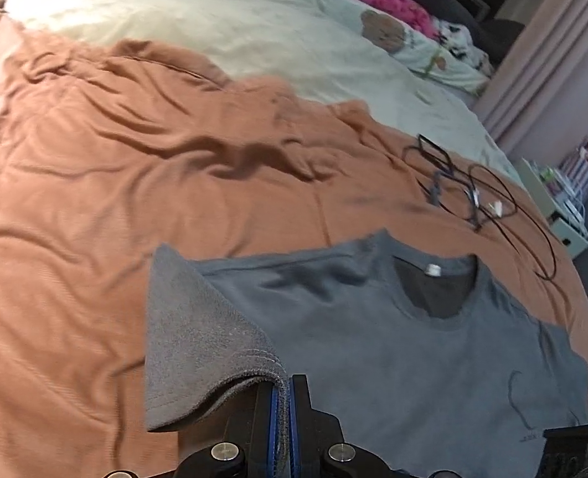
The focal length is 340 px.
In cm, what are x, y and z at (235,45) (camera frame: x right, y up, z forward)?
(-10.1, 36.1, 54.6)

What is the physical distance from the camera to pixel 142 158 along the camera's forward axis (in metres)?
0.332

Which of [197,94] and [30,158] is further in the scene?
[197,94]

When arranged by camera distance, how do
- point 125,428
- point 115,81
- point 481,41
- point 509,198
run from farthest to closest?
point 481,41 > point 509,198 > point 115,81 > point 125,428

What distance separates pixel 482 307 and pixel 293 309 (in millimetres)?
295

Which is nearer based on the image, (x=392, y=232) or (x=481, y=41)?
(x=392, y=232)

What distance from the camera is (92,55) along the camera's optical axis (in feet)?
1.399

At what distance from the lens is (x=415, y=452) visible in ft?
0.809

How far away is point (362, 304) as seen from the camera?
337 mm

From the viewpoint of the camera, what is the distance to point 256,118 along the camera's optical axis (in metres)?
0.415

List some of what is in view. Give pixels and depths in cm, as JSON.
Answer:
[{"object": "cream duvet", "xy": [194, 22], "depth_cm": 52.1}]

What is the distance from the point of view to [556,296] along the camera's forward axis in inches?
20.33

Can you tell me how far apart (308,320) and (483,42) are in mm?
1649

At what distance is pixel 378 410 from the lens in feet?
0.868

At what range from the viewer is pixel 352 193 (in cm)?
40.3

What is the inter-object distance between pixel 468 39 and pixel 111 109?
1488 millimetres

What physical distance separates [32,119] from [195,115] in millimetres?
217

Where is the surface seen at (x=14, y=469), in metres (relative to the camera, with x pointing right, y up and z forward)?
(-0.186, -0.143, 0.126)
